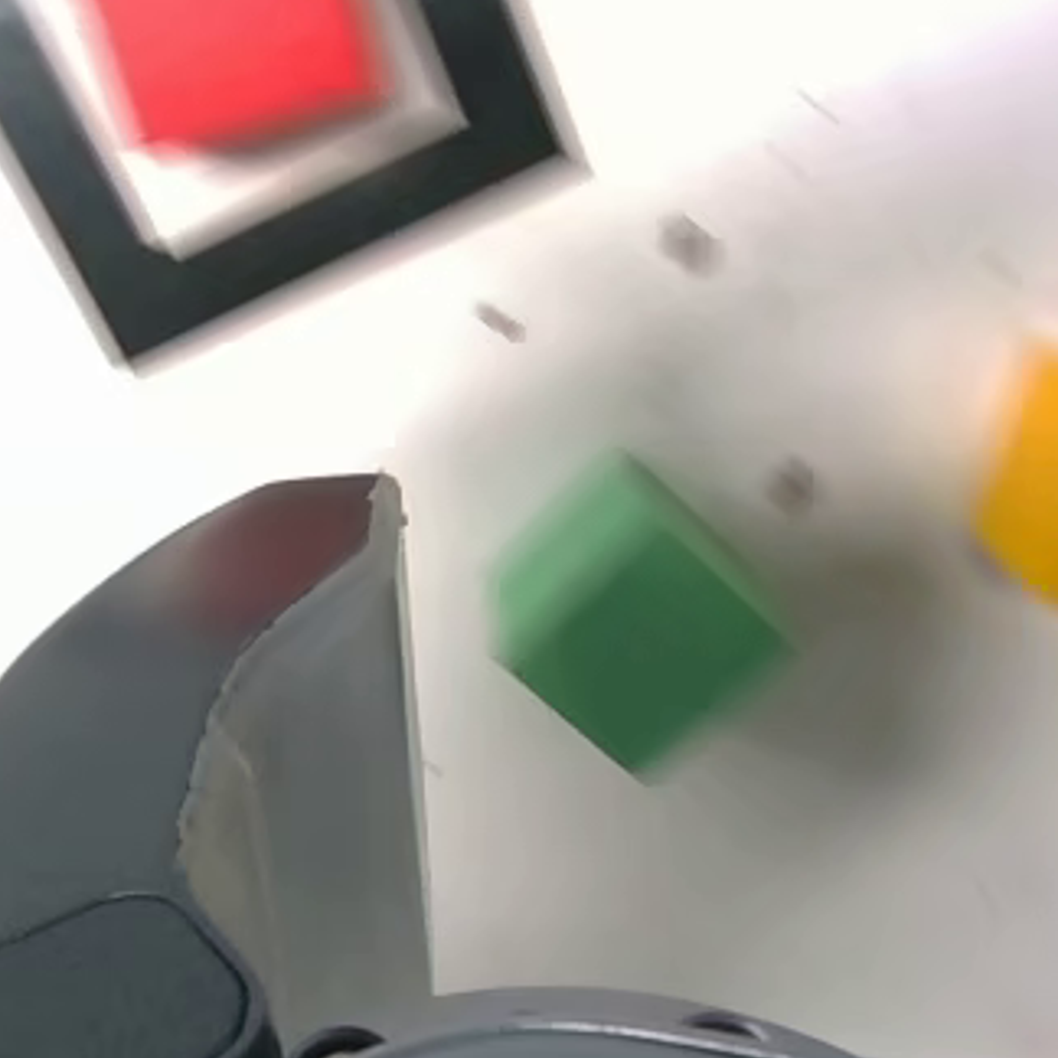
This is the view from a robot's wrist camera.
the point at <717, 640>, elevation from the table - 40 mm
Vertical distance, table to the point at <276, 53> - 40 mm
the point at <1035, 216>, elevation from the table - 0 mm
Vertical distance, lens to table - 251 mm
